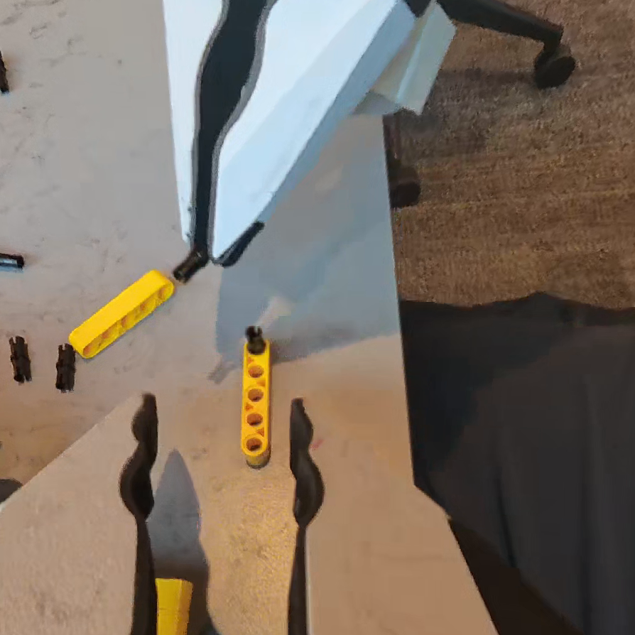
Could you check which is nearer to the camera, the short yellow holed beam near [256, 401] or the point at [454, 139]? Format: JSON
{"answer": "short yellow holed beam near [256, 401]"}
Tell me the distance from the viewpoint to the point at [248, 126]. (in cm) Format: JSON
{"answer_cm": 14}
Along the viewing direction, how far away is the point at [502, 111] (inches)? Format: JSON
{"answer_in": 50}
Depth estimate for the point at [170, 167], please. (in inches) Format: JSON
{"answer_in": 9}
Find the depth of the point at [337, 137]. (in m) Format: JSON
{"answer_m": 0.24}
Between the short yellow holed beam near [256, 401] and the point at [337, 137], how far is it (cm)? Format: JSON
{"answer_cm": 11}
